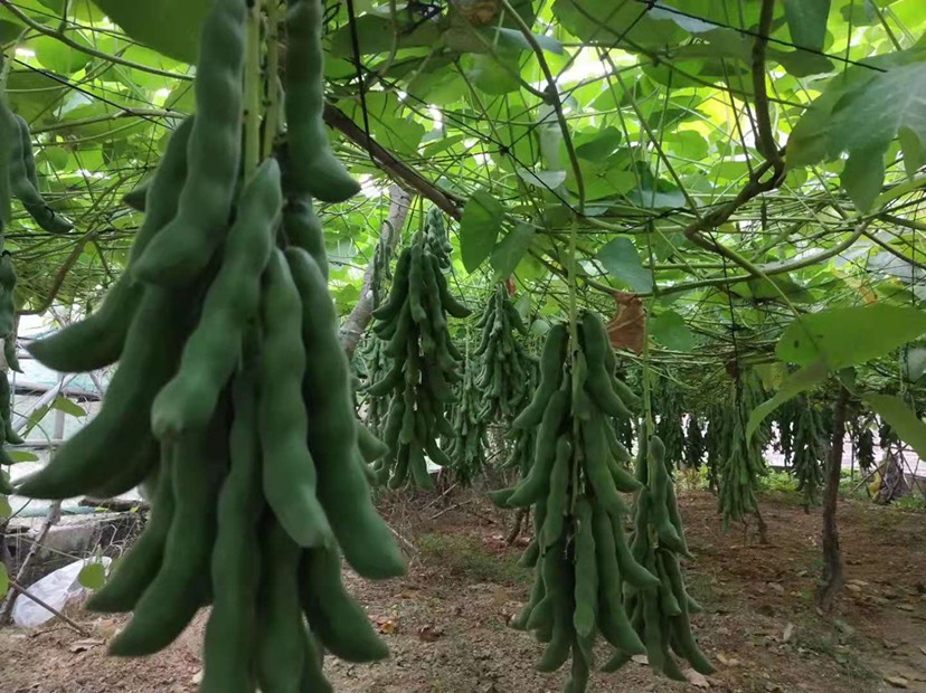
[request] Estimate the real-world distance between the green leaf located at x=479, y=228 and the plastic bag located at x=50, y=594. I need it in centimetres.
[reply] 175.5 cm.
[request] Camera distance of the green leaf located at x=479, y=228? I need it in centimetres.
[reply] 116.0 cm.
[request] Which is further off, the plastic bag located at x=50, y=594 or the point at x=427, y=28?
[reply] The plastic bag located at x=50, y=594.
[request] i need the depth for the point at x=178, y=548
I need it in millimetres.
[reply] 616 mm.
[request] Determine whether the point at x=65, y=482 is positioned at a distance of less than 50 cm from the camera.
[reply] No.
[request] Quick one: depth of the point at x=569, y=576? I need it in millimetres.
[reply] 1055 mm.
